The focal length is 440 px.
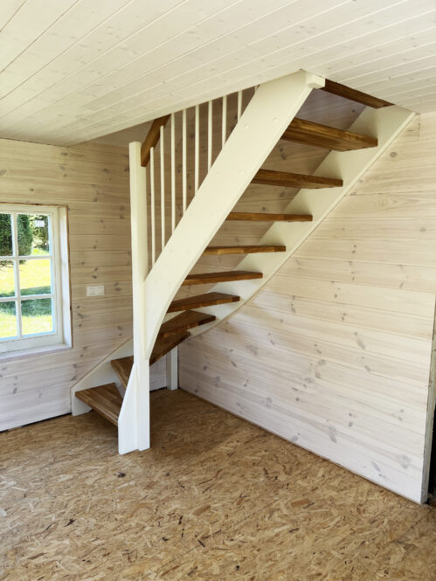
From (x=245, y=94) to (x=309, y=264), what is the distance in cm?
140

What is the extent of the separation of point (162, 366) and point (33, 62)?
120 inches

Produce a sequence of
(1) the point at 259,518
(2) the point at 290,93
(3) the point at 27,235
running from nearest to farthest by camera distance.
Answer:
(2) the point at 290,93 → (1) the point at 259,518 → (3) the point at 27,235

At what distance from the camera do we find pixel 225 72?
5.89 feet

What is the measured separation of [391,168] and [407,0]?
53.9 inches

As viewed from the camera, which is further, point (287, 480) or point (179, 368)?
point (179, 368)

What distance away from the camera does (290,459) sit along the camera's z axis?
9.81 feet

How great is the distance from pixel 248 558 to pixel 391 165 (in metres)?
2.21

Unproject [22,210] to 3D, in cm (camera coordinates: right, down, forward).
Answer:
(-151, -61, 336)

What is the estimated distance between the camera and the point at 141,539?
2.24m

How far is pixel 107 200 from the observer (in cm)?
368

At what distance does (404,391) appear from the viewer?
2512 millimetres

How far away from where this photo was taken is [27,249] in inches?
136

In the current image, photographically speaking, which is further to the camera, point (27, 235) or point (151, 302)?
point (27, 235)

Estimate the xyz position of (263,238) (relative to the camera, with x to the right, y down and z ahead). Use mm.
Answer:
(323, -373, 3098)

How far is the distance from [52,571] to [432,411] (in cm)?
210

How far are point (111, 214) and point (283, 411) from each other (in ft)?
7.03

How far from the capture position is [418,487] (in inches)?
97.7

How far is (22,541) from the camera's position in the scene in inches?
87.5

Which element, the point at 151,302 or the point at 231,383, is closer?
the point at 151,302

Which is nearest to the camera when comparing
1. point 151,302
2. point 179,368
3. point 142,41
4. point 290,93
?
point 142,41

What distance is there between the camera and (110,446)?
315 cm

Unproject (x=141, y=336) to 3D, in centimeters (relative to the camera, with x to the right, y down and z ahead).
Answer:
(-52, 32, 299)
